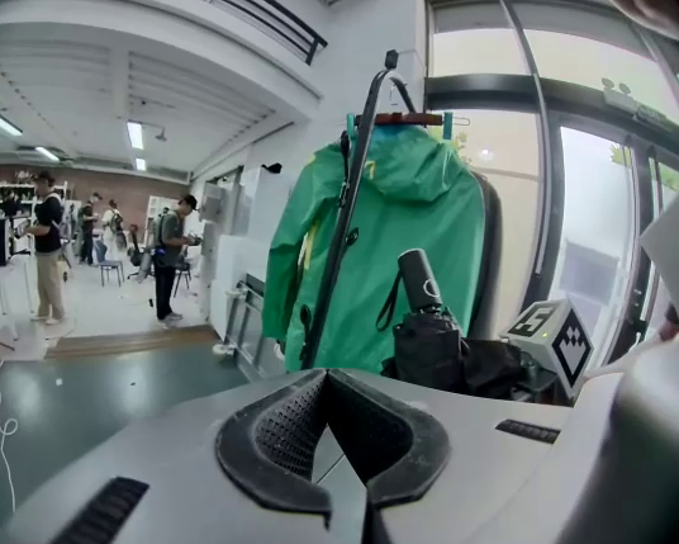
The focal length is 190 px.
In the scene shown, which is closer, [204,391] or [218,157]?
[204,391]

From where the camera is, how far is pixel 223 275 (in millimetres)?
1654

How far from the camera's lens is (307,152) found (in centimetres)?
172.5

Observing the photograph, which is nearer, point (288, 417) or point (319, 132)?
point (288, 417)

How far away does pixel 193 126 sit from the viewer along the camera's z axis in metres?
2.141

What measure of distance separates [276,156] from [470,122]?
79.45 inches

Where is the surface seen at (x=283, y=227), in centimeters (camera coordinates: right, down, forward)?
(-13.9, -11.1, 45.5)

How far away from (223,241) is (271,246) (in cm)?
162.9

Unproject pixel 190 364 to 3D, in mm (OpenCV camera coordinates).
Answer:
(-1203, 765, 1201)

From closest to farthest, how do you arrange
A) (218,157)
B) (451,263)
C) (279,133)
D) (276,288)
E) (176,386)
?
(451,263), (276,288), (176,386), (279,133), (218,157)

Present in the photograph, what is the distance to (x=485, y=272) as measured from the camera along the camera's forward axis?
37.4 cm

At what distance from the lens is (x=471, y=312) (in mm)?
377

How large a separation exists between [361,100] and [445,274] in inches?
69.10

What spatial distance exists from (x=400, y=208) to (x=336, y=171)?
195 millimetres

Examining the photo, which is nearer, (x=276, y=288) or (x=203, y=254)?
(x=276, y=288)

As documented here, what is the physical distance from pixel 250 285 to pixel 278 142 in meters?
1.853

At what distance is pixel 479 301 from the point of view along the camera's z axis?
378mm

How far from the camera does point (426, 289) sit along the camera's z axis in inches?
7.44

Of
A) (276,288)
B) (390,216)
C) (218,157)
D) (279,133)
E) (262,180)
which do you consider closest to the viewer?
(390,216)

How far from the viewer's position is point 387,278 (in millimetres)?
404

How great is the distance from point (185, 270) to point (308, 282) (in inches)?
147.97

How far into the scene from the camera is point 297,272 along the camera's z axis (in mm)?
506

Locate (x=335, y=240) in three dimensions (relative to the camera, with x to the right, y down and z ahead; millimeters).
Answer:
(-7, -54, 322)
